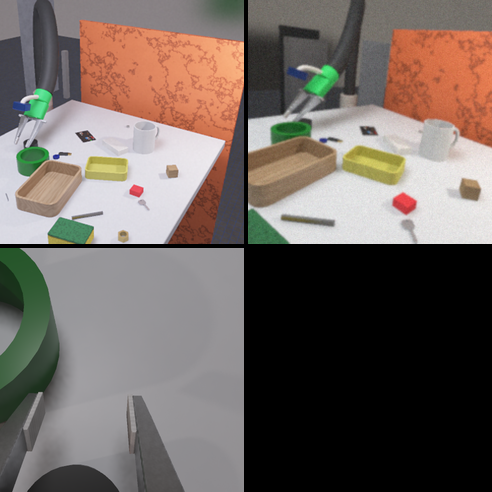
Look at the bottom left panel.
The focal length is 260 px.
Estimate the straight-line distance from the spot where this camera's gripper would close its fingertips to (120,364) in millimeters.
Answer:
60

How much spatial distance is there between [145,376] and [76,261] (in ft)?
0.339

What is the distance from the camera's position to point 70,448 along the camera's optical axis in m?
0.151

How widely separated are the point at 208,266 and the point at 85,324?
0.112 m

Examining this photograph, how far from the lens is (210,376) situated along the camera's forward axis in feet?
0.587

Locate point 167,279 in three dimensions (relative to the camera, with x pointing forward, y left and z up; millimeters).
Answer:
(202, -35, 70)

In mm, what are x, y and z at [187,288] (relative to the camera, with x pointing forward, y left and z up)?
(201, -50, 62)

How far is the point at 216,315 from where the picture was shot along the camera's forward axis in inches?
7.73

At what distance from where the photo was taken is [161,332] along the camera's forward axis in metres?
0.185

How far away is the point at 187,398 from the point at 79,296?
104 millimetres

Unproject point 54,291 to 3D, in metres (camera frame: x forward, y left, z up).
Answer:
(0.186, 0.049, 0.057)

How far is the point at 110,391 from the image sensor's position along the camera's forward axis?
16.6 cm

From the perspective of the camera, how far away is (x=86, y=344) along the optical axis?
0.175 metres

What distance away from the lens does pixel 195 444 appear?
162 millimetres

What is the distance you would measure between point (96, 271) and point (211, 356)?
105 mm

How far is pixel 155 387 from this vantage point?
171 millimetres

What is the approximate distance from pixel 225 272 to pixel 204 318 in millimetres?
49

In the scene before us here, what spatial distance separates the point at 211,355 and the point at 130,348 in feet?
0.188

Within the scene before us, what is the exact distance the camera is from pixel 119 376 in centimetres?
17.0
